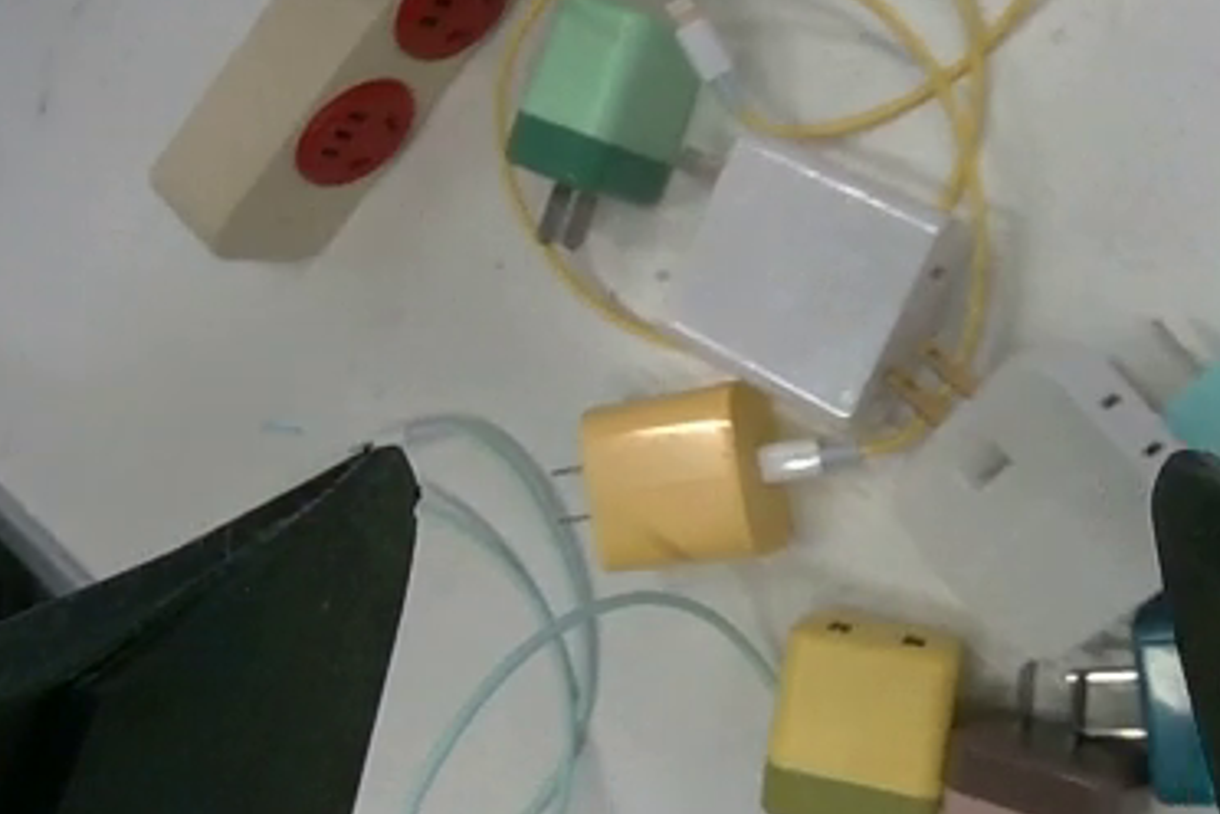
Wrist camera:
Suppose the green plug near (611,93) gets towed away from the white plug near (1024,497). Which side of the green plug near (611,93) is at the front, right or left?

left

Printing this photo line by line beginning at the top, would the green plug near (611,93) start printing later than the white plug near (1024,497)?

no

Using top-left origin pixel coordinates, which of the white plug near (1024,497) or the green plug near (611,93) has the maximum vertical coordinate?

the white plug

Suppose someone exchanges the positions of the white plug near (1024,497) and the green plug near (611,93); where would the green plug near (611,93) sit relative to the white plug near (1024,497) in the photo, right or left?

right

